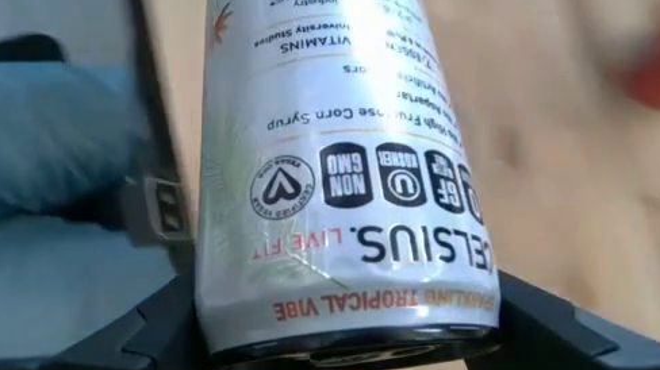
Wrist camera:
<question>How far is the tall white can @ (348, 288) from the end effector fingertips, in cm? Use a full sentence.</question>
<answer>The tall white can @ (348, 288) lies roughly 4.4 cm from the fingertips.</answer>
